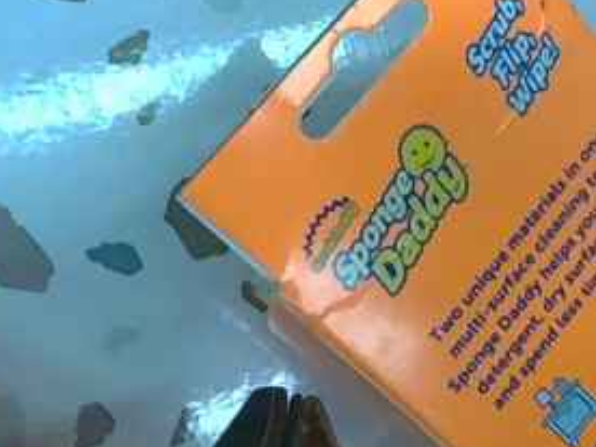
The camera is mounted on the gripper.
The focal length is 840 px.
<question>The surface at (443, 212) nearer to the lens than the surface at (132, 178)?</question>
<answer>yes</answer>
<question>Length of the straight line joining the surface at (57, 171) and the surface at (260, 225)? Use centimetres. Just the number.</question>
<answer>8.0</answer>
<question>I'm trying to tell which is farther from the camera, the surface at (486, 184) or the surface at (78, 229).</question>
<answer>surface at (78, 229)</answer>
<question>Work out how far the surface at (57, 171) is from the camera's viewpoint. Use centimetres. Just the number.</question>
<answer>18.3</answer>
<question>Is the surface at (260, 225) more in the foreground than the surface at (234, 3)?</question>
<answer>yes</answer>
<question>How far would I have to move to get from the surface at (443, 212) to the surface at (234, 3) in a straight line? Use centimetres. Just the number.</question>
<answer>8.8</answer>
